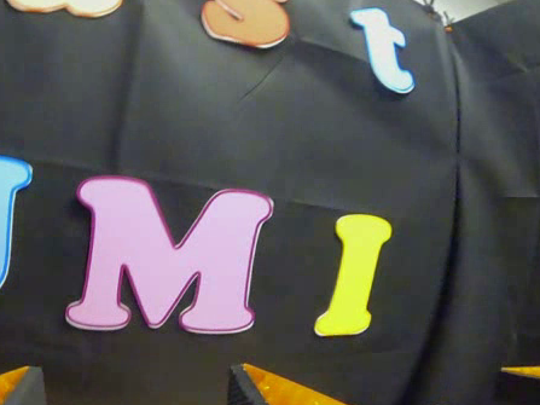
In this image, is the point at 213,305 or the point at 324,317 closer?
the point at 213,305

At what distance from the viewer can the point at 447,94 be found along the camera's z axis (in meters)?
0.986

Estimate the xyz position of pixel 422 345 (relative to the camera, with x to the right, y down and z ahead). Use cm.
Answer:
(45.5, 43.2, 96.6)

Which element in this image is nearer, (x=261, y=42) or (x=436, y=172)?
(x=261, y=42)

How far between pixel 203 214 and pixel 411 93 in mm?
636

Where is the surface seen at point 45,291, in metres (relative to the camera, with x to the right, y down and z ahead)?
(-0.375, 0.181, 0.576)

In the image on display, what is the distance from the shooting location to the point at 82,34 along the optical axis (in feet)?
1.950

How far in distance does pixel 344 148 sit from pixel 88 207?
0.533 m

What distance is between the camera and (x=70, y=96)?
23.19 inches

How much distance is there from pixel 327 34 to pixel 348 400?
99.6cm

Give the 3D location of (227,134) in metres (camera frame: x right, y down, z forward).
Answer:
(-0.075, -0.141, 0.712)

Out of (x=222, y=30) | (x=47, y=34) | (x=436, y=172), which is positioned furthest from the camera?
(x=436, y=172)

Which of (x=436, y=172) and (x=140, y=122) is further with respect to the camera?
(x=436, y=172)

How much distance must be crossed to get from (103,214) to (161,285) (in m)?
0.176

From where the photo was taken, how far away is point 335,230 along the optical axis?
0.814 m

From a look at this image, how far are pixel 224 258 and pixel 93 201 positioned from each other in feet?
0.853

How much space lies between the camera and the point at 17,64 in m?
0.544

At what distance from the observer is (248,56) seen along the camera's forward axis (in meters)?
0.733

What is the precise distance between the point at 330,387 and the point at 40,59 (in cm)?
101.7

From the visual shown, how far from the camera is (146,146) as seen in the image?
648 mm

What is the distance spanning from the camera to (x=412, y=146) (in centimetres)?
91.3

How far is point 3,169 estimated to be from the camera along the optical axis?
21.07 inches

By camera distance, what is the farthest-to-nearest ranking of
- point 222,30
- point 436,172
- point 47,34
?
point 436,172
point 222,30
point 47,34
